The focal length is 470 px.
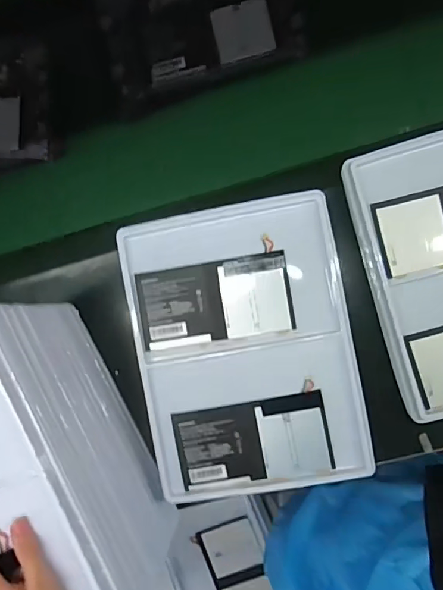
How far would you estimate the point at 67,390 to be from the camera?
516 millimetres

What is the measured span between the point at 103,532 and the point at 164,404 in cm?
14.9

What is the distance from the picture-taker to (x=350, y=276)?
61.3 centimetres

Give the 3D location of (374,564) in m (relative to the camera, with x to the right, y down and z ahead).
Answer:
(0.159, 0.280, 0.488)

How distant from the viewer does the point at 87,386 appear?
56.8 centimetres

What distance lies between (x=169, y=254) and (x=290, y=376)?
7.79 inches

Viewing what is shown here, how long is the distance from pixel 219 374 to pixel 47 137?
0.393 m

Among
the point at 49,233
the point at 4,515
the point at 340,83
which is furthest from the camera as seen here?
the point at 49,233

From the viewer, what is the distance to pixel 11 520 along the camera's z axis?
43.5 centimetres

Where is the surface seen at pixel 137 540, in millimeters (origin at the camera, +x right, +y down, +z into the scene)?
(-90, 264, 505)

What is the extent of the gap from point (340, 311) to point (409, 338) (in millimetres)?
102

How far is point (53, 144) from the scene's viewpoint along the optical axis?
0.633 m

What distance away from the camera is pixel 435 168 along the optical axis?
54.5cm

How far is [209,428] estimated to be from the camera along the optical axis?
1.798 ft

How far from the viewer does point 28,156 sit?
0.637m

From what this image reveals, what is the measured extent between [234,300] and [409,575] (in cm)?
32.7

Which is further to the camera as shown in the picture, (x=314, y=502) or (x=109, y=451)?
(x=314, y=502)

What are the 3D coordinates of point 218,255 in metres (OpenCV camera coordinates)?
(-0.004, -0.046, 0.541)

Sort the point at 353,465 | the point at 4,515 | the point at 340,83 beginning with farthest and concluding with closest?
the point at 340,83, the point at 353,465, the point at 4,515

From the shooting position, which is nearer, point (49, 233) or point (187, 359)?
point (187, 359)

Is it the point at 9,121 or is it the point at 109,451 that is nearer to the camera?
the point at 109,451

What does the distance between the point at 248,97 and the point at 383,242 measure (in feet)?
0.836

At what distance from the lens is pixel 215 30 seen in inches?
23.47
